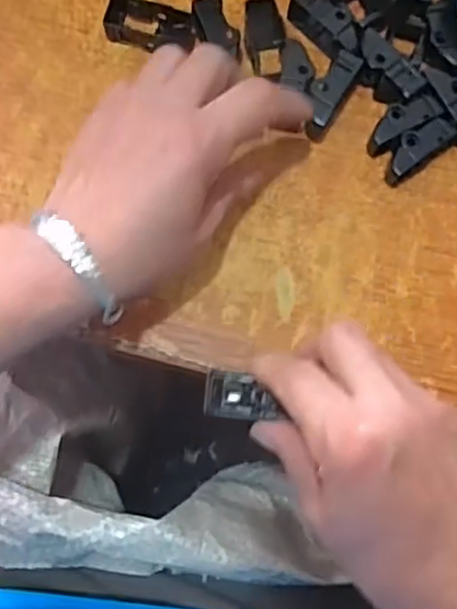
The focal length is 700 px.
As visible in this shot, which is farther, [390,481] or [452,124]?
[452,124]

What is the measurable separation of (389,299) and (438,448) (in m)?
0.108

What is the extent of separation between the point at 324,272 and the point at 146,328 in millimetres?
101

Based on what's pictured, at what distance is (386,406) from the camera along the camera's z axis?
0.951 feet

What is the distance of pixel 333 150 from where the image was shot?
397 millimetres

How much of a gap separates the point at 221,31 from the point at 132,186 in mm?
147

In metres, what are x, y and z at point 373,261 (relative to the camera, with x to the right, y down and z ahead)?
(0.080, -0.024, 0.384)

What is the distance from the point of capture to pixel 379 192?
0.394 metres

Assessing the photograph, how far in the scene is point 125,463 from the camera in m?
0.611

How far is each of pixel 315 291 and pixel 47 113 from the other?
0.597 ft

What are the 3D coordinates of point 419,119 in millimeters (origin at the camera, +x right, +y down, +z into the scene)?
(107, -103, 386)

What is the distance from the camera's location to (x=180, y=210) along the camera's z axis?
0.304 metres

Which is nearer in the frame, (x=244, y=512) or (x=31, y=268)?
(x=31, y=268)

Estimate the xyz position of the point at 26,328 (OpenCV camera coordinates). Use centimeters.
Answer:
(-8.4, 1.0, 29.0)

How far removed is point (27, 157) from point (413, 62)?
22.5cm

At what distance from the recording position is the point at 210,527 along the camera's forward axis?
1.251 ft

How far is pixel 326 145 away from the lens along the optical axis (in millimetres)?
398

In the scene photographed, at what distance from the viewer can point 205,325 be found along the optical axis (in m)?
0.371

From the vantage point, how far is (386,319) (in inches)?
14.86

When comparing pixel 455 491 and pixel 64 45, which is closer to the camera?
pixel 455 491

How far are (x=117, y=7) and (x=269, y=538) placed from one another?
1.029ft
